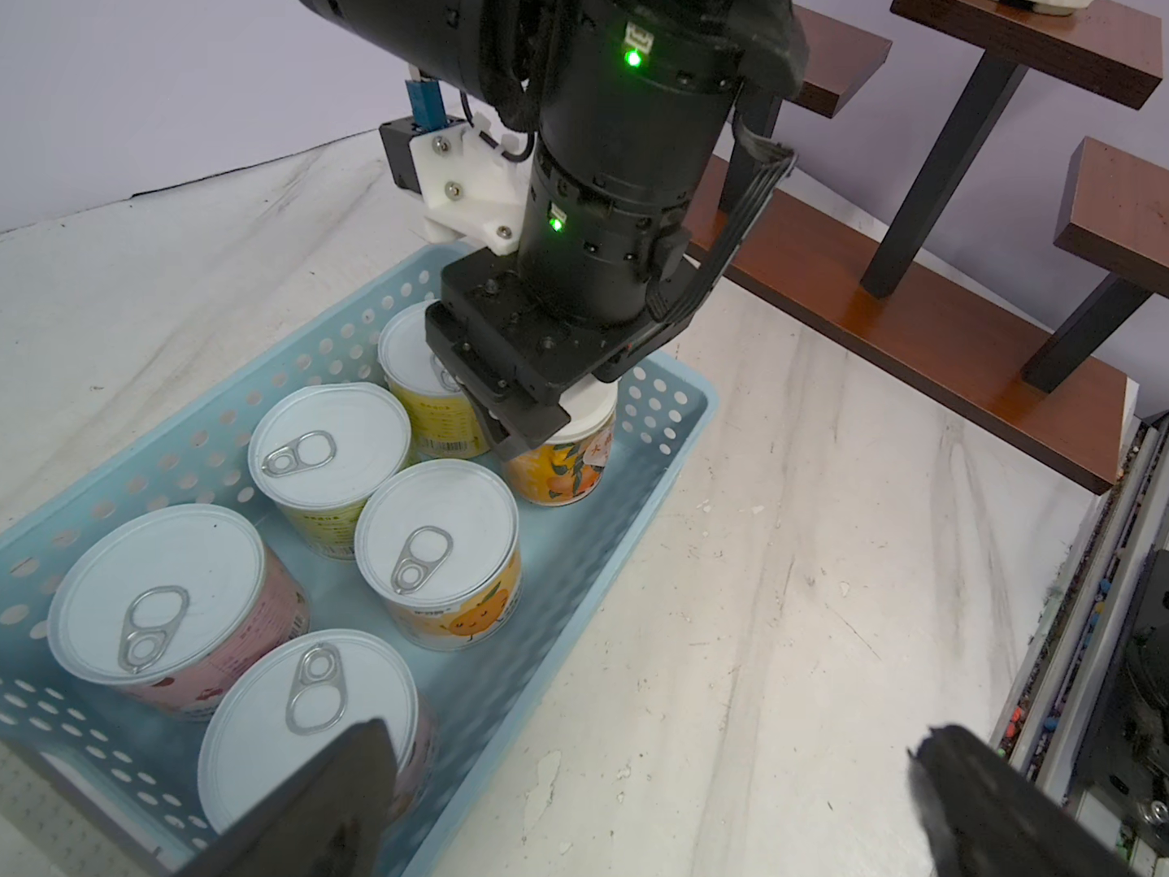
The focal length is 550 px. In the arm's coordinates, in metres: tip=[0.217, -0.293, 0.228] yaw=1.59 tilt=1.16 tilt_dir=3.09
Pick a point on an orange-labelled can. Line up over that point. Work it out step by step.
Orange-labelled can: pixel (567, 471)
Spot straight below the gripper: (590, 863)
Offset right in the picture: about -0.030 m
Offset up in the picture: about 0.165 m
Picture right, in the arm's axes = (cos(yaw), sin(yaw)) = (cos(1.59), sin(1.59)) = (-0.019, 1.000)
Picture up, in the arm's axes = (-sin(yaw), cos(yaw)) = (-1.000, -0.019)
Move = offset right * picture right + offset up * picture up = -0.030 * (-0.019, 1.000) + 0.165 * (-1.000, -0.019) = (-0.164, -0.033) m
New position = tip + move = (0.217, -0.293) + (-0.164, -0.033) = (0.053, -0.326) m
Length of the move = sqrt((-0.164)^2 + (-0.033)^2) = 0.167 m
Already lined up (within 0.02 m)? 0.167 >= 0.02, so no
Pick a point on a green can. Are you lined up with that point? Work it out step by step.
Green can: pixel (331, 459)
Spot straight below the gripper: (590, 863)
Offset right in the picture: about -0.147 m
Offset up in the picture: about 0.152 m
Picture right, in the arm's axes = (cos(yaw), sin(yaw)) = (cos(1.59), sin(1.59)) = (-0.019, 1.000)
Picture up, in the arm's axes = (-sin(yaw), cos(yaw)) = (-1.000, -0.019)
Move = offset right * picture right + offset up * picture up = -0.147 * (-0.019, 1.000) + 0.152 * (-1.000, -0.019) = (-0.149, -0.150) m
New position = tip + move = (0.217, -0.293) + (-0.149, -0.150) = (0.068, -0.443) m
Length of the move = sqrt((-0.149)^2 + (-0.150)^2) = 0.211 m
Lined up (within 0.02 m)? 0.211 >= 0.02, so no
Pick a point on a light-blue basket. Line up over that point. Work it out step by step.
Light-blue basket: pixel (148, 471)
Spot straight below the gripper: (590, 863)
Offset right in the picture: about -0.217 m
Offset up in the picture: about 0.130 m
Picture right, in the arm's axes = (cos(yaw), sin(yaw)) = (cos(1.59), sin(1.59)) = (-0.019, 1.000)
Picture up, in the arm's axes = (-sin(yaw), cos(yaw)) = (-1.000, -0.019)
Move = offset right * picture right + offset up * picture up = -0.217 * (-0.019, 1.000) + 0.130 * (-1.000, -0.019) = (-0.126, -0.219) m
New position = tip + move = (0.217, -0.293) + (-0.126, -0.219) = (0.091, -0.512) m
Length of the move = sqrt((-0.126)^2 + (-0.219)^2) = 0.253 m
Already lined up (within 0.02 m)? 0.253 >= 0.02, so no
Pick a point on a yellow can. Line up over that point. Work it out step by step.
Yellow can: pixel (436, 421)
Spot straight below the gripper: (590, 863)
Offset right in the picture: about -0.109 m
Offset up in the picture: about 0.198 m
Picture right, in the arm's axes = (cos(yaw), sin(yaw)) = (cos(1.59), sin(1.59)) = (-0.019, 1.000)
Picture up, in the arm's axes = (-sin(yaw), cos(yaw)) = (-1.000, -0.019)
Move = offset right * picture right + offset up * picture up = -0.109 * (-0.019, 1.000) + 0.198 * (-1.000, -0.019) = (-0.196, -0.113) m
New position = tip + move = (0.217, -0.293) + (-0.196, -0.113) = (0.021, -0.406) m
Length of the move = sqrt((-0.196)^2 + (-0.113)^2) = 0.226 m
Already lined up (within 0.02 m)? 0.226 >= 0.02, so no
